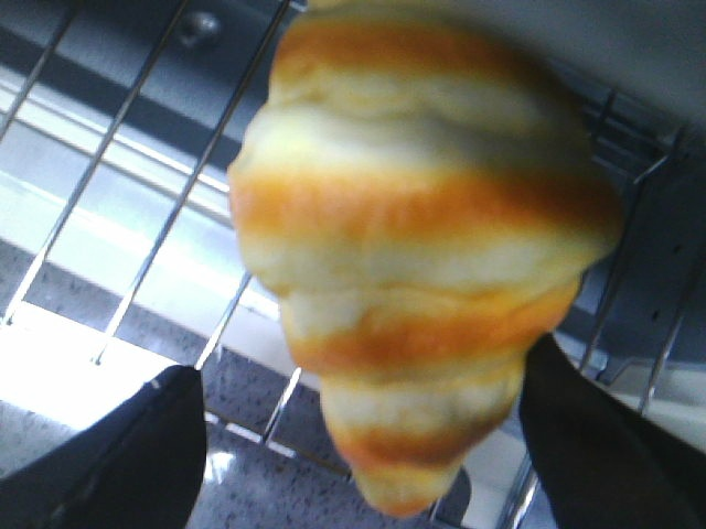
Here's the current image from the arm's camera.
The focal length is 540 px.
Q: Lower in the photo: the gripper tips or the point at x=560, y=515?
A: In the photo, the point at x=560, y=515 appears lower than the gripper tips.
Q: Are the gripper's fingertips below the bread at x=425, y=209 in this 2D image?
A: Yes.
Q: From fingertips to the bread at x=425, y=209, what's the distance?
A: That's about 4.7 cm.
